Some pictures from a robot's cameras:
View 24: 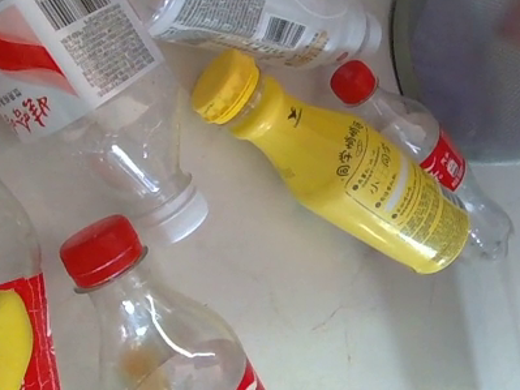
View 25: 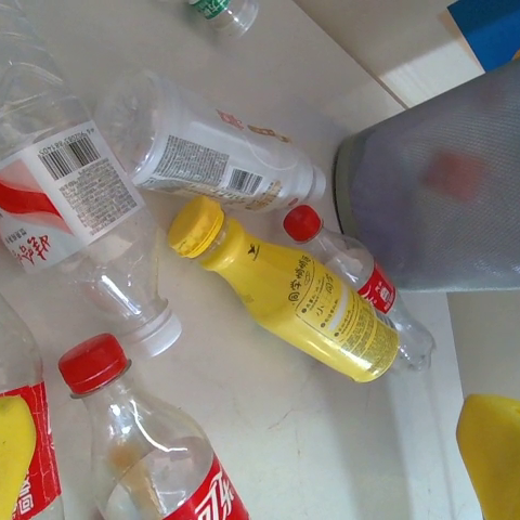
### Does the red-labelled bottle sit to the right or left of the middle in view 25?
Left

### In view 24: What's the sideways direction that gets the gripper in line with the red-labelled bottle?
Left

